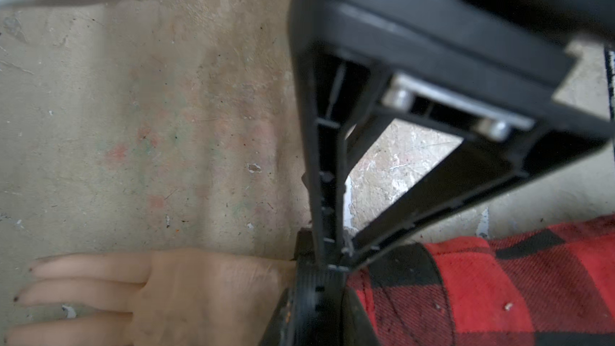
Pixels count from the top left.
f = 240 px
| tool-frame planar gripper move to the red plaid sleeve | Right by 96 millimeters / down by 9 millimeters |
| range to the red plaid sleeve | 103 millimeters |
